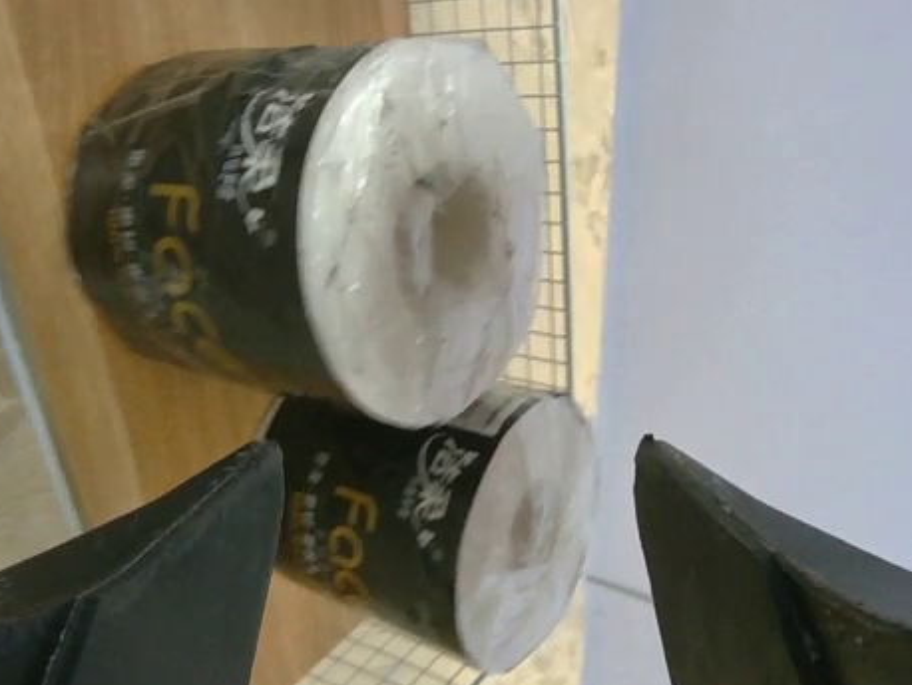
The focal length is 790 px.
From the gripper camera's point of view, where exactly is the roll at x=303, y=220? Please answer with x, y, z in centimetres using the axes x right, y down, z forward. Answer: (-3.4, -3.0, 16.6)
